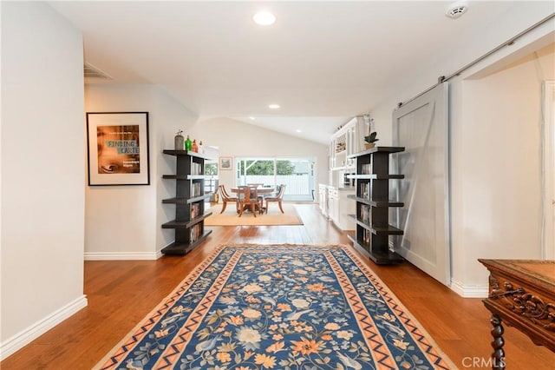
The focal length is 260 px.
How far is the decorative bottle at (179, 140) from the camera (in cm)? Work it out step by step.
Edge pixels: (179, 130), (179, 150)
Real size ≈ 28.2 cm
Size in pixels = 150 - 130 = 20 px
Distance from the camera = focal length × real size / size in pixels = 260 × 28.2 / 20 = 366.6 cm
